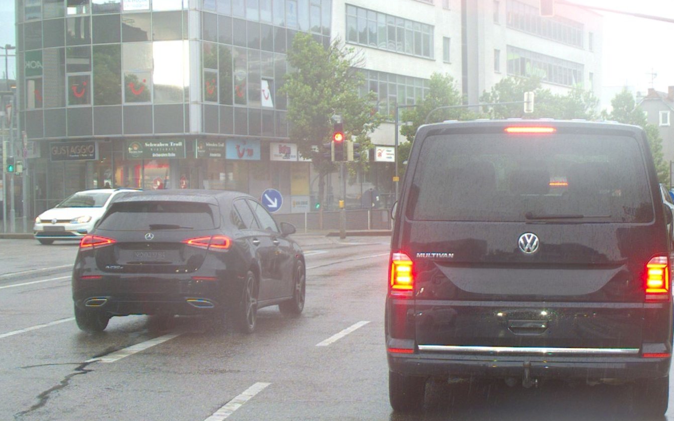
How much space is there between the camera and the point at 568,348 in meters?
10.6

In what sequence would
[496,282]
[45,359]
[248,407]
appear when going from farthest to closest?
[45,359] > [248,407] > [496,282]

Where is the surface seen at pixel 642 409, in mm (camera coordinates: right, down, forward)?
(1873, 1217, 10553)

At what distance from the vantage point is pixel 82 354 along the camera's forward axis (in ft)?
52.3

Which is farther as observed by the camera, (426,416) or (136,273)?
(136,273)

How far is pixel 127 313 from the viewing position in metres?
16.7

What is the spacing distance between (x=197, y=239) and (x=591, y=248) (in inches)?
264

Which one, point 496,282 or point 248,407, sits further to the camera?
point 248,407

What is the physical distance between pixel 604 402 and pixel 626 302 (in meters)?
0.63

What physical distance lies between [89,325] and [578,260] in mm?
7153

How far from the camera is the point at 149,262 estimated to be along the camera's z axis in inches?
654

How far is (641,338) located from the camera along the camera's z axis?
34.6ft

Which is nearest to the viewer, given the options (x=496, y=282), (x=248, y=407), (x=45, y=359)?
(x=496, y=282)

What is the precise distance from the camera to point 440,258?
35.2ft

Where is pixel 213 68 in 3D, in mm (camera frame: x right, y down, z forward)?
(-5662, -6511, 79545)

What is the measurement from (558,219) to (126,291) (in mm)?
6885

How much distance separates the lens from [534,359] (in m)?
10.5

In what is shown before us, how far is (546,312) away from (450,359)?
66 centimetres

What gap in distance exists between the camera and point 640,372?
10.5 m

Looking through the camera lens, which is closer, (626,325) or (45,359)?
(626,325)

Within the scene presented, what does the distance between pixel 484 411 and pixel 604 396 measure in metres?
0.74

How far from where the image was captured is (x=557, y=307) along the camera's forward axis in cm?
1059

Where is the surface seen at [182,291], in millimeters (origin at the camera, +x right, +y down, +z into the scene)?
(-1470, 770, 16499)
